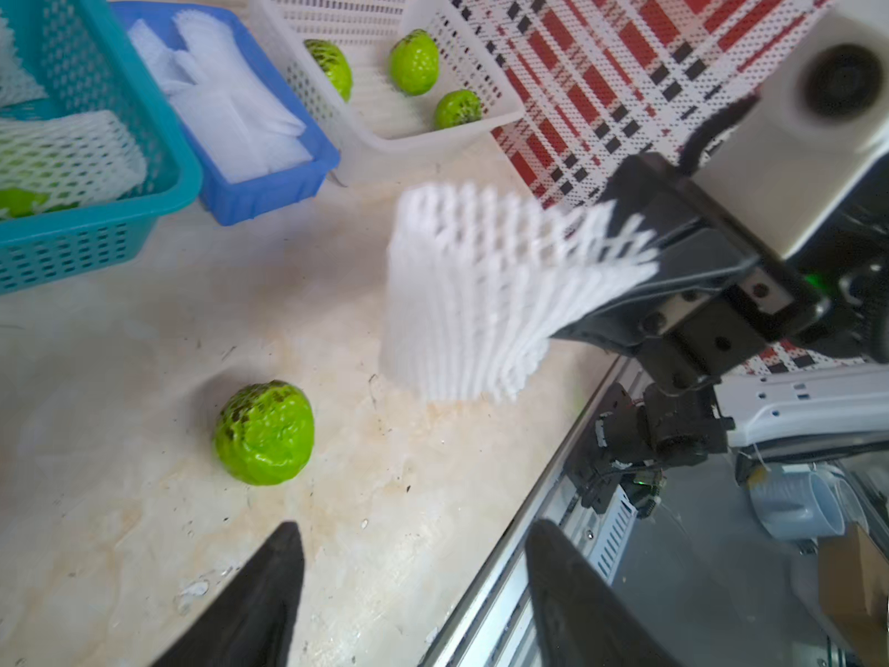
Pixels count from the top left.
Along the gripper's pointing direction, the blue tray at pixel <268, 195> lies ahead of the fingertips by 31.2 centimeters.
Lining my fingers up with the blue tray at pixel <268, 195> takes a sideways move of 14.0 centimeters left.
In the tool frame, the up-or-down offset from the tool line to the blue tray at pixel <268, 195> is 3.3 centimeters up.
